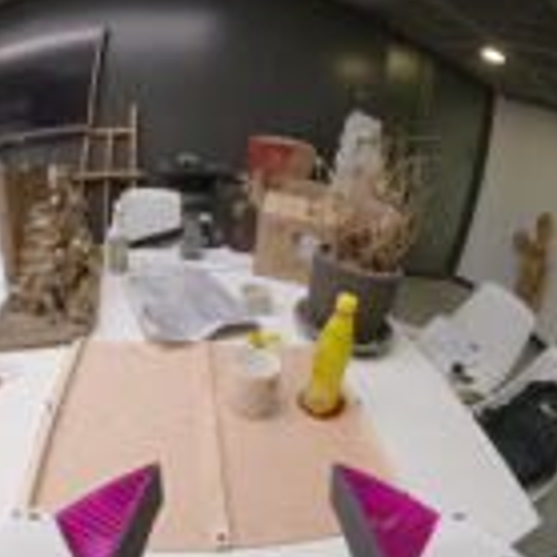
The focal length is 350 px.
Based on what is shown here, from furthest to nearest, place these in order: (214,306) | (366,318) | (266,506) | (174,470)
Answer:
(214,306) → (366,318) → (174,470) → (266,506)

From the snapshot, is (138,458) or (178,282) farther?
(178,282)

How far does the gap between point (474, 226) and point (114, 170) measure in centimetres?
397.5

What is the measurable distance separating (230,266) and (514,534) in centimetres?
111.9

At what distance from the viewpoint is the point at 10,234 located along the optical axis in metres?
0.624

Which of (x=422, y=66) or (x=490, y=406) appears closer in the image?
(x=490, y=406)

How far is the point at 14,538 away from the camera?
0.058 meters

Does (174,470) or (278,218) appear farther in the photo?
(278,218)

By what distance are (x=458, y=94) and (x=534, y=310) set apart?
2.455 metres

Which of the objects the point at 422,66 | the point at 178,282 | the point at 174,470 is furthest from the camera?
the point at 422,66

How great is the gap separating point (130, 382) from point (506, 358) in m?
1.470

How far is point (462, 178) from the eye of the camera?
3575 millimetres

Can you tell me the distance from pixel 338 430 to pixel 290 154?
6.563ft

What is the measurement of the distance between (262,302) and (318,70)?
243.0 centimetres

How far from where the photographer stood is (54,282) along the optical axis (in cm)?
66.0

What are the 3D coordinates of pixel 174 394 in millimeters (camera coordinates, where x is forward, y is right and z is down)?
(588, -188, 206)

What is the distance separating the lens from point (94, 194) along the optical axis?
2.375 meters

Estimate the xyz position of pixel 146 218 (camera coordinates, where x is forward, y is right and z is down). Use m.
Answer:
(1.907, -0.747, -0.368)

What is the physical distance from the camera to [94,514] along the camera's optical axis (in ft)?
0.289

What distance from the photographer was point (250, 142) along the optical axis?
7.489ft

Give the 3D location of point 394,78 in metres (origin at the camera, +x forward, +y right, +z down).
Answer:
(2.818, 1.135, -1.977)

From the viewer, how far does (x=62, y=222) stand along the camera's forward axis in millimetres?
759

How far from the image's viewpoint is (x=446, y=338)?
5.042ft
